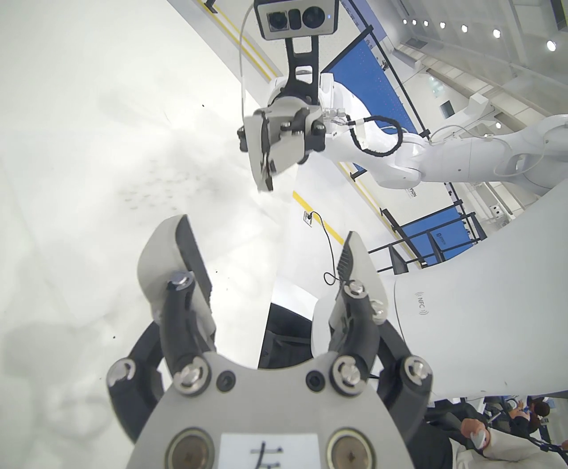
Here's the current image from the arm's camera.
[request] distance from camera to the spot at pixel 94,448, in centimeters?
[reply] 15.3 cm.
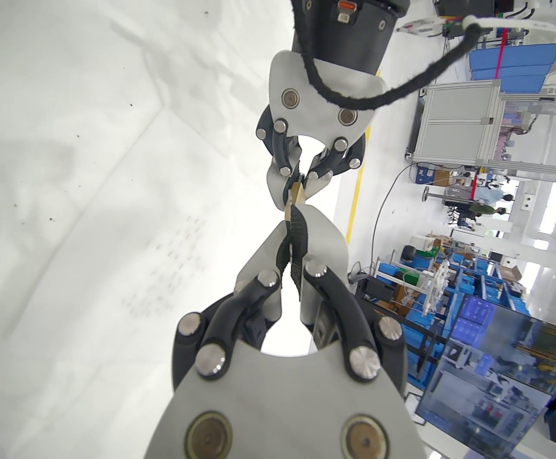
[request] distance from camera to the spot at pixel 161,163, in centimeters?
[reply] 23.2 cm.
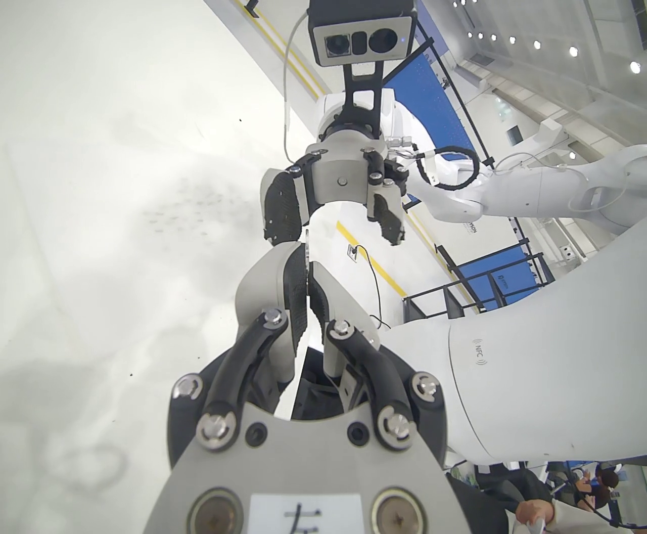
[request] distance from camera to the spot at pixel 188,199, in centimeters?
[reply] 29.1 cm.
